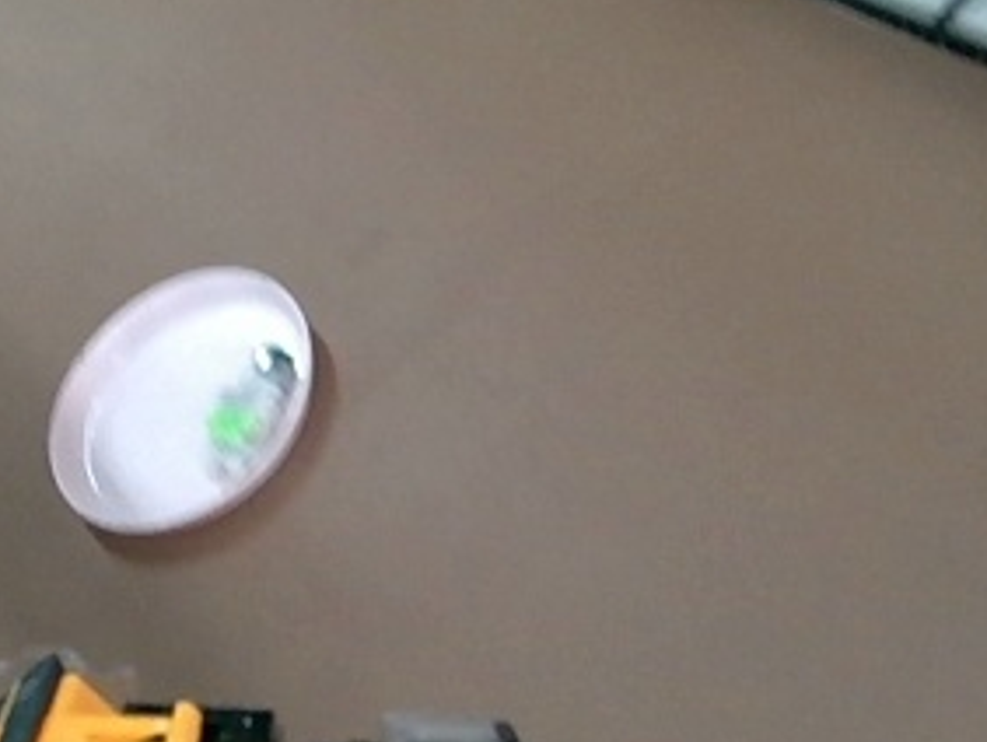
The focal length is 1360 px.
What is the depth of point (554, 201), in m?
0.798
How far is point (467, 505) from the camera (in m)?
0.709
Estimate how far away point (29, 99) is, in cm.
113.0
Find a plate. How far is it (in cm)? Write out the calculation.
Position in the image: (180, 404)
Opposite edges: (77, 511), (289, 298)
Size in pixels = sqrt((289 - 77)^2 + (511 - 298)^2) = 301 px
Actual size ≈ 18.0 cm
Distance from the camera = focal length * actual size / size in pixels = 1360 * 18.0 / 301 = 81.3 cm
